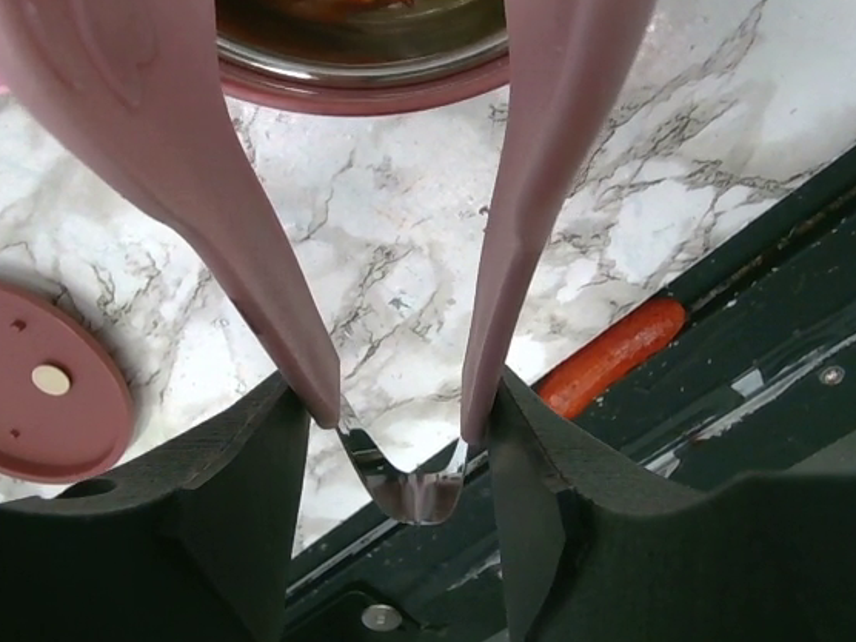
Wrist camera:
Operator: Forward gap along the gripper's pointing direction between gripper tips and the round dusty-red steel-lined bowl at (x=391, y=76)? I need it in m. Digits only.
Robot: 0.028
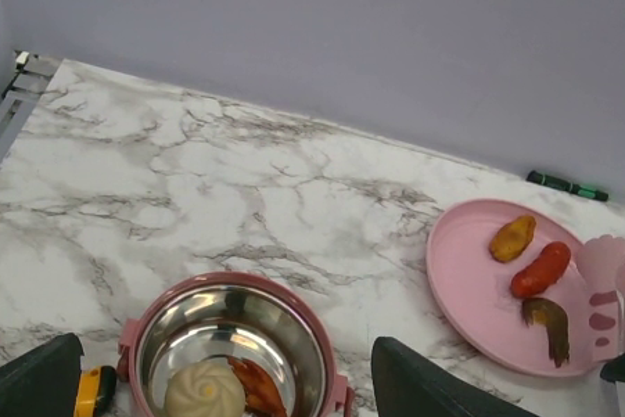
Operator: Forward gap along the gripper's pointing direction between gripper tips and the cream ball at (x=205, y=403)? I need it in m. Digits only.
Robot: 0.098
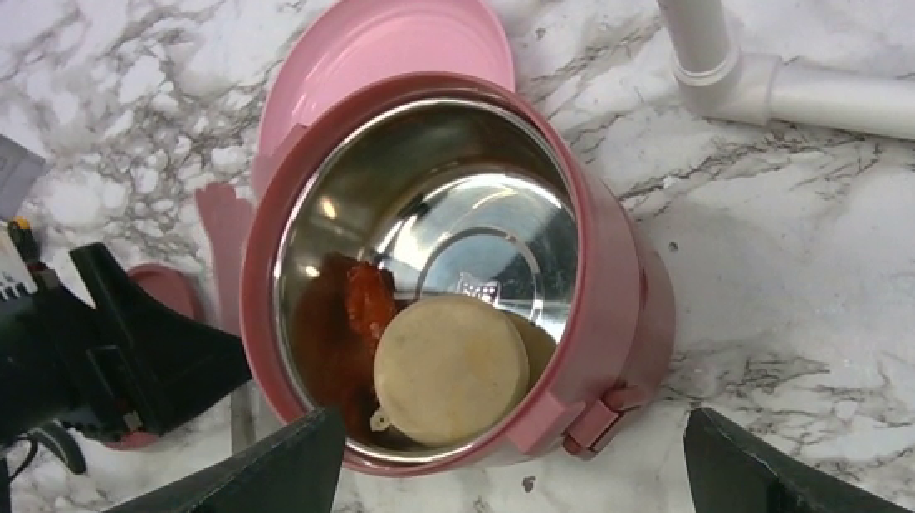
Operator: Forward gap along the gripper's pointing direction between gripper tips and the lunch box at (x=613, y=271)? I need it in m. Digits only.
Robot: 0.084
